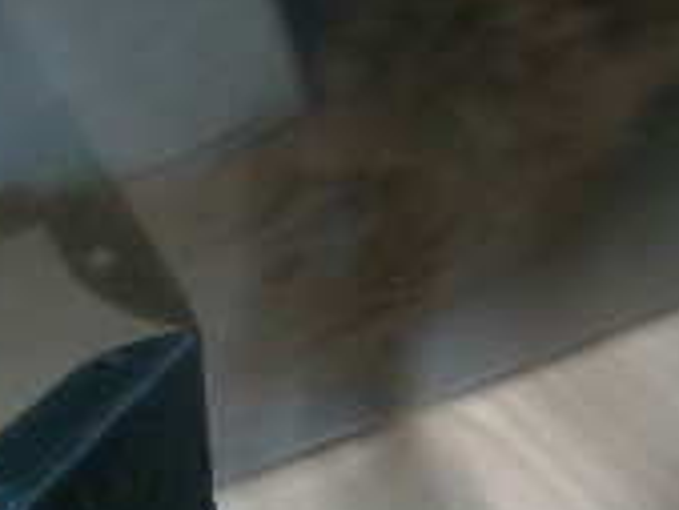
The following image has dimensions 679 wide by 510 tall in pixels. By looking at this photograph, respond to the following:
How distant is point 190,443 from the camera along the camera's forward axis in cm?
9.3

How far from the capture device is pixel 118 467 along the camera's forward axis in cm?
7.8

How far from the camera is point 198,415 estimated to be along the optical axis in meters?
0.095

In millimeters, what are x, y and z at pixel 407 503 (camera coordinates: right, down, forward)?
(11, 40, 137)

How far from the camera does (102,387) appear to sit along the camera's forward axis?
0.278 ft

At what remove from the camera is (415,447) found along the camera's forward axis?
0.466ft

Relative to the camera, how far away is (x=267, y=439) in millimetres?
148

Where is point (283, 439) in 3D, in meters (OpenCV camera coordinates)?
(-0.009, 0.031, 0.148)

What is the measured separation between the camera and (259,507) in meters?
0.145

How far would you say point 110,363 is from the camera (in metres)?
0.091

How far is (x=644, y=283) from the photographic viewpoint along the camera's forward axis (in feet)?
0.452

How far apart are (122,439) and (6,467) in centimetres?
1.1

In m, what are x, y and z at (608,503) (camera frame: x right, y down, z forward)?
(0.041, 0.038, 0.127)
